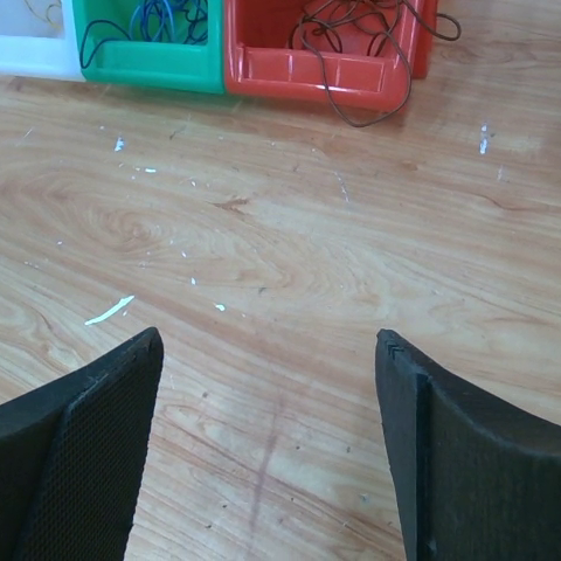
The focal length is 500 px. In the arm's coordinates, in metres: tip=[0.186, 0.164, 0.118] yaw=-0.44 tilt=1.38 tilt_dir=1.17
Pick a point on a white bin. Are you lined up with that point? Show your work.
White bin: pixel (16, 46)
Where the gripper would land if it went straight down: (328, 426)
Offset right in the image ≈ -0.228 m
Offset up in the image ≈ 0.292 m
Image right, in the arm's axes = (cos(yaw), sin(yaw)) = (cos(-0.44), sin(-0.44)) = (0.905, -0.426)
Image up, in the arm's axes = (-sin(yaw), cos(yaw)) = (0.426, 0.905)
Move = offset right × image right + offset up × image up = -0.228 × (0.905, -0.426) + 0.292 × (0.426, 0.905) = (-0.082, 0.361) m
New position = tip + move = (0.186, 0.164) + (-0.082, 0.361) = (0.104, 0.525) m
Distance to move = √((-0.082)² + 0.361²) = 0.370 m
Lined up (within 0.02 m)? 0.370 ≥ 0.02, so no
